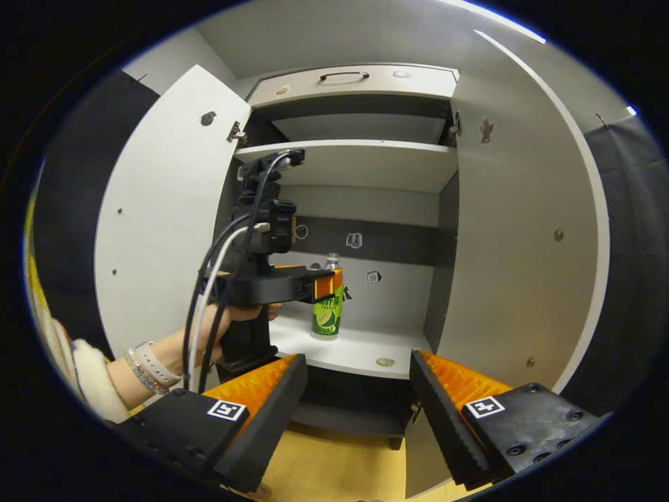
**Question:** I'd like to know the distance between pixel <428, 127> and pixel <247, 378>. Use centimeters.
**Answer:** Around 62.9 centimeters, point to point.

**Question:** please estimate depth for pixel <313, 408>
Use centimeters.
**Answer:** 41.8 centimeters or so.

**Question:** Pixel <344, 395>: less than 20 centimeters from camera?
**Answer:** no

